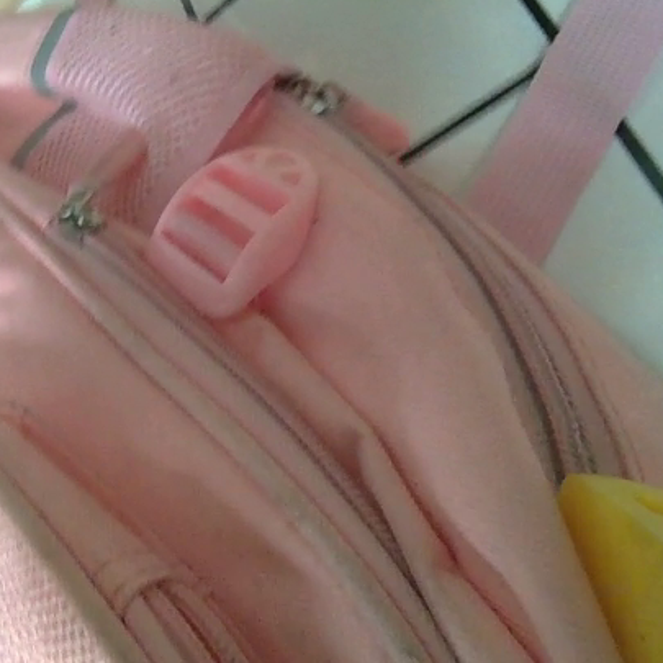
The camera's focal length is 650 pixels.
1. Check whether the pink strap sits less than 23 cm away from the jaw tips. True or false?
True.
